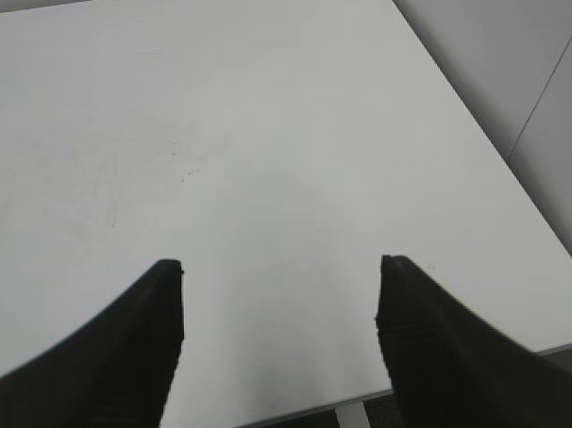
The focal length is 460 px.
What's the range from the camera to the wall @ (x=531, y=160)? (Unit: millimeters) Roughly 454 mm.
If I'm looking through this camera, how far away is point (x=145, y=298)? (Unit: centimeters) Roughly 9.5 cm.
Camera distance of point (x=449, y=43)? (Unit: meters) Roughly 0.557 m.
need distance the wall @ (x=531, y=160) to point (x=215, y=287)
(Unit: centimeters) Roughly 32.6 cm.
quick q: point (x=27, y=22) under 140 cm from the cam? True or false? True.
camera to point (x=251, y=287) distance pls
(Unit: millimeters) Roughly 384 mm.
